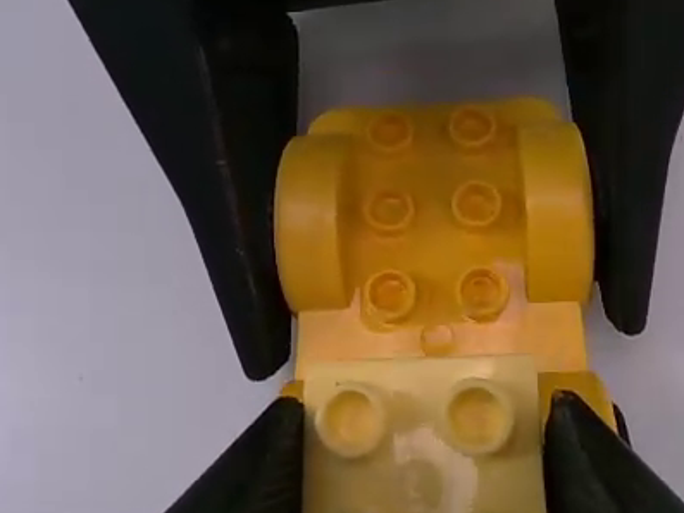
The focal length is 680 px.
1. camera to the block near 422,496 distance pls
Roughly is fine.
Somewhere near 86 mm.
